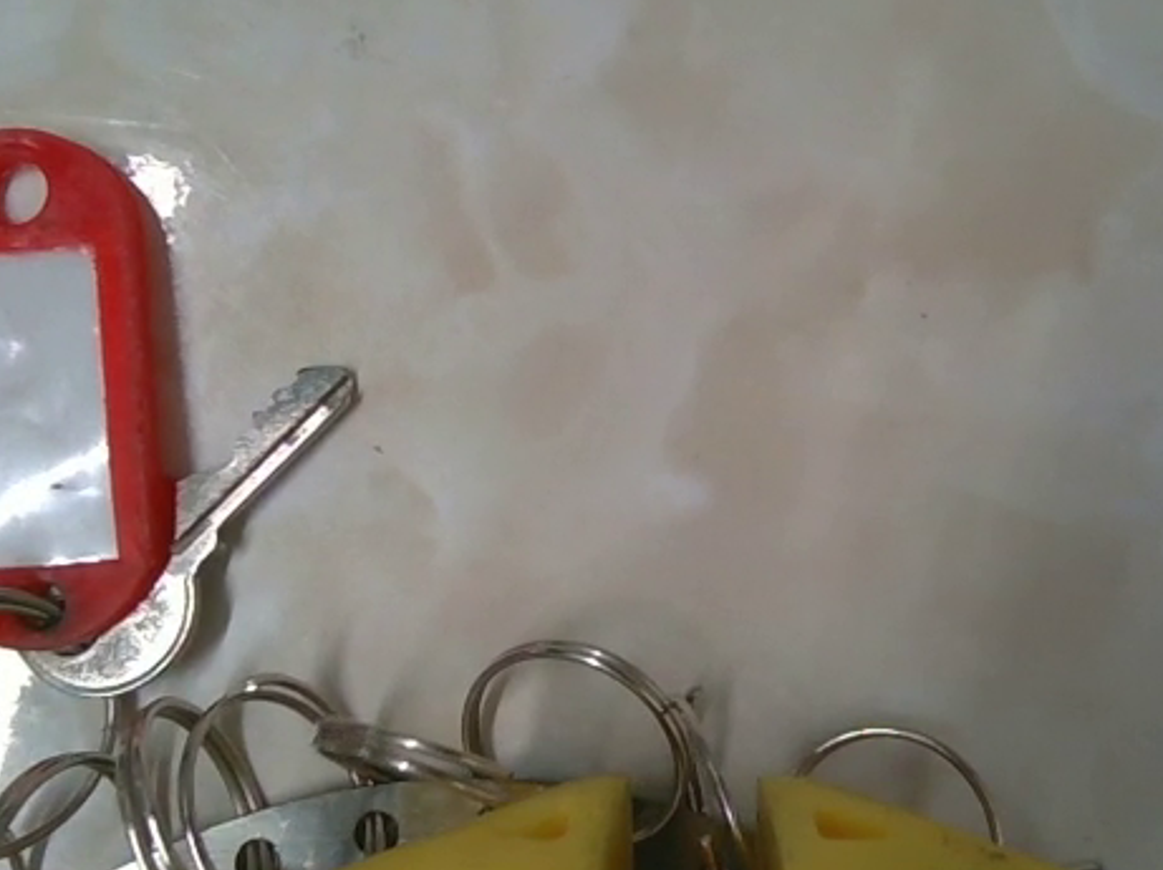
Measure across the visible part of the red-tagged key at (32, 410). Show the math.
Actual span ≈ 4.9 cm
Endpoints: (20, 129), (42, 645)
Apparent span = √((42 − 20)² + (645 − 129)²) = 516 px
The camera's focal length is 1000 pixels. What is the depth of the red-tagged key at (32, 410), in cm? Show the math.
Distance from the camera = focal length × actual span / apparent span = 1000 × 4.9 / 516 = 9.5 cm
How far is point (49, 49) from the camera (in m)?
0.095
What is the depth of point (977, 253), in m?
0.108
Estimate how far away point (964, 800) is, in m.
0.106
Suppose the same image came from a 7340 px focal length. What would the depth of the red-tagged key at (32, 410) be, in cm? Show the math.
Distance from the camera = focal length × actual span / apparent span = 7340 × 4.9 / 516 = 69.7 cm
